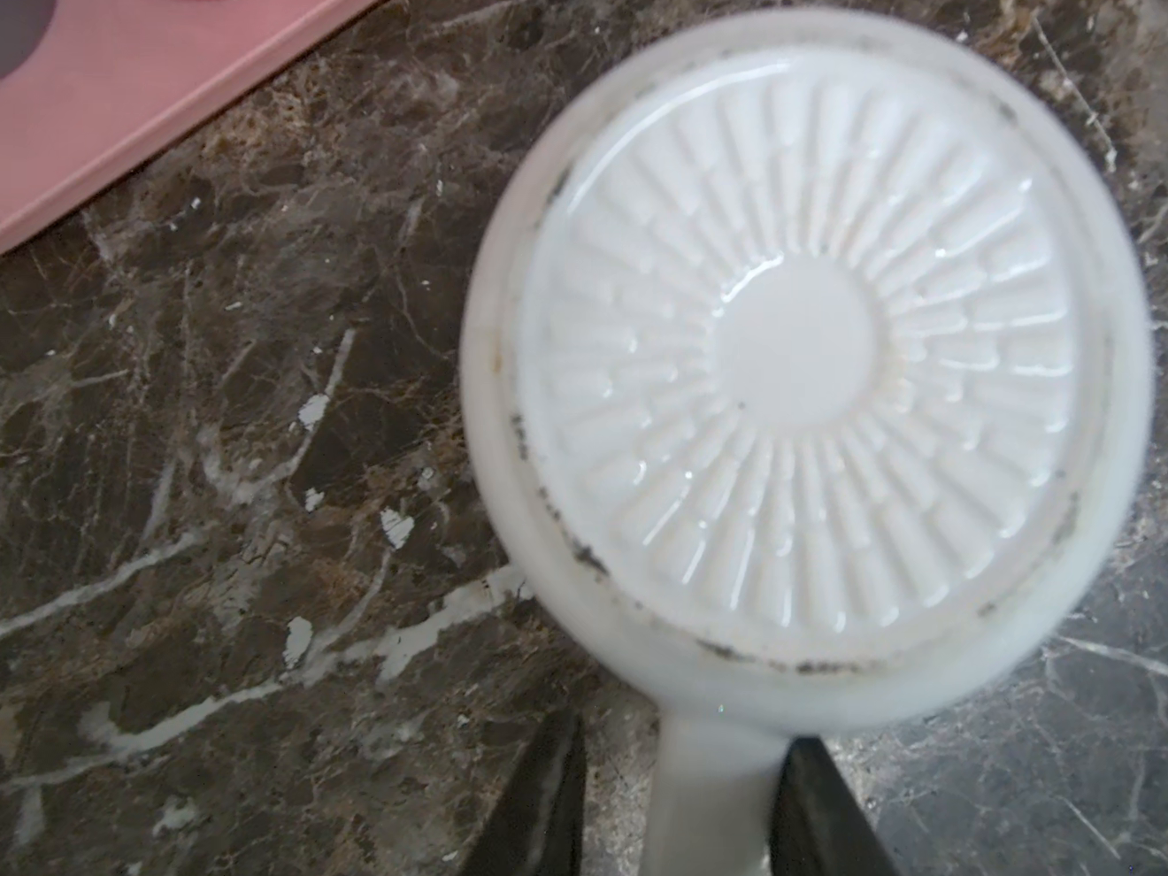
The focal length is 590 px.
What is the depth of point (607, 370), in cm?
8.0
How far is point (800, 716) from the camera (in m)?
0.07
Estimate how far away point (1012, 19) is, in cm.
16.5
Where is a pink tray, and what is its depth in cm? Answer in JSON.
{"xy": [43, 144], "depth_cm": 17.6}
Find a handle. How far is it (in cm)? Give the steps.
Location: (721, 760)
Endpoints: (647, 821), (766, 839)
Apparent span = sqrt((766 - 647)^2 + (839 - 821)^2) = 120 px
Real span: about 1.6 cm
Depth = focal length * real span / apparent span = 590 * 1.6 / 120 = 7.9 cm
